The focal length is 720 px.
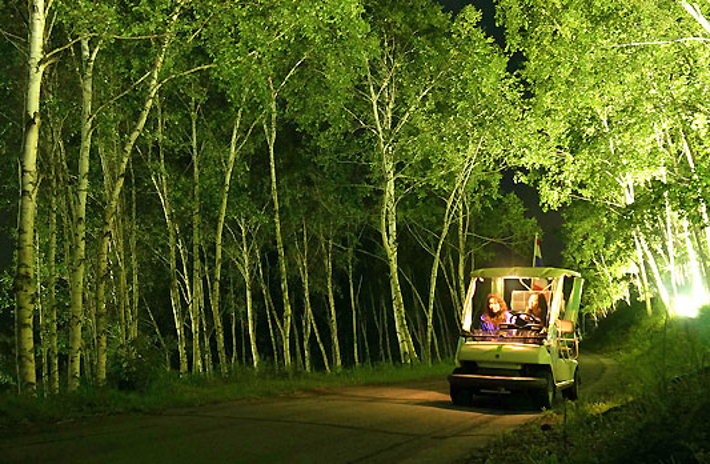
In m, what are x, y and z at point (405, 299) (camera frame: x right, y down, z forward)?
(5.16, 6.74, 73.79)

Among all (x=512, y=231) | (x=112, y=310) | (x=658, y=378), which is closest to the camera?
(x=658, y=378)

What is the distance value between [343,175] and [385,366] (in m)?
10.9

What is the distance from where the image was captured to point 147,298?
189 feet

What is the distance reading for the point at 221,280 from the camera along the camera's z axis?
53214 millimetres

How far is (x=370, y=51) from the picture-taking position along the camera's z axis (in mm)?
27171

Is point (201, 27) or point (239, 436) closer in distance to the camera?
point (239, 436)

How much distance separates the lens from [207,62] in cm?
2467

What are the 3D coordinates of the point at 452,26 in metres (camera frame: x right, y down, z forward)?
(4.06, -8.59, 29.43)

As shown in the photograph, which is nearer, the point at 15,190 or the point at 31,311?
the point at 31,311

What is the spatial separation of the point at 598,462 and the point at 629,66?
44.2 ft

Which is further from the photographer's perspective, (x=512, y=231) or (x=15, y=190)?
(x=512, y=231)

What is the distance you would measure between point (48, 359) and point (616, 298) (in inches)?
1612

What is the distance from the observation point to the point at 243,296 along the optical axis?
5501 cm

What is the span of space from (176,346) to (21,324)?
131 feet

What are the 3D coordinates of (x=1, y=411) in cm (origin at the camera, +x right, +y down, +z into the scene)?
(-524, 264, 1108)

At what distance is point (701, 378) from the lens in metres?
6.57

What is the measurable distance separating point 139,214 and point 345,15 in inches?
920

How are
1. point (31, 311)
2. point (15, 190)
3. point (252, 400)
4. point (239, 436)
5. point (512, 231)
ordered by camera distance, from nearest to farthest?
1. point (239, 436)
2. point (31, 311)
3. point (252, 400)
4. point (15, 190)
5. point (512, 231)

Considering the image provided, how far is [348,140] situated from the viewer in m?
31.9

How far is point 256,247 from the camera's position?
4272cm

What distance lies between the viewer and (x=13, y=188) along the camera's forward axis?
29.3 metres

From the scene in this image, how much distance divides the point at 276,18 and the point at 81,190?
6.20 metres
